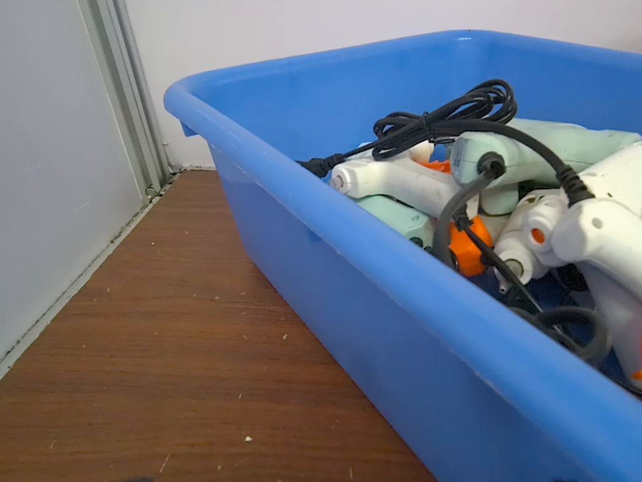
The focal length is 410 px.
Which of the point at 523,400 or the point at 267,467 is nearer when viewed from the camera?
the point at 523,400

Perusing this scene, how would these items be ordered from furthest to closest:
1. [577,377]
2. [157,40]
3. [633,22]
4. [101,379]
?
[157,40] > [633,22] > [101,379] > [577,377]

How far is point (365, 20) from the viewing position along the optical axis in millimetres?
421

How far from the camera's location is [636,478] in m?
0.07

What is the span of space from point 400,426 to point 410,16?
1.212 feet

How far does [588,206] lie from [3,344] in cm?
40.9

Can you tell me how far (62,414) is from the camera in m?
0.24

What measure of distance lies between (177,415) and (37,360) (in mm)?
115

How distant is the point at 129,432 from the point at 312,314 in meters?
0.12

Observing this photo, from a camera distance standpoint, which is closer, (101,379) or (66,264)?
(101,379)

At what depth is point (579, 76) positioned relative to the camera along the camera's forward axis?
1.032 ft

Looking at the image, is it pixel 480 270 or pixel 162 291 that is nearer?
pixel 480 270

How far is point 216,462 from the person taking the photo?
206 mm

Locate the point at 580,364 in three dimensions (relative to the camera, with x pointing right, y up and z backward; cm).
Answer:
(5.7, -2.5, -8.5)

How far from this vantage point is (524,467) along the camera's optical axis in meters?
0.12

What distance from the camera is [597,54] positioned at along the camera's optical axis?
304mm

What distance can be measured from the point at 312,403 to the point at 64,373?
160mm

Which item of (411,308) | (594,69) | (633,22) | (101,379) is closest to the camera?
(411,308)

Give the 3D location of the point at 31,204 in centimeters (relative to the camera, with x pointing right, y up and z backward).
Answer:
(-24.8, 2.9, -36.9)

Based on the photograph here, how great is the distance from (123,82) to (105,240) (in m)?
0.16

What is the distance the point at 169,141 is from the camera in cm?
52.7

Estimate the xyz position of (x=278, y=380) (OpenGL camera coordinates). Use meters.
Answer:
(-0.025, -0.079, -0.244)

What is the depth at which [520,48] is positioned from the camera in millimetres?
353
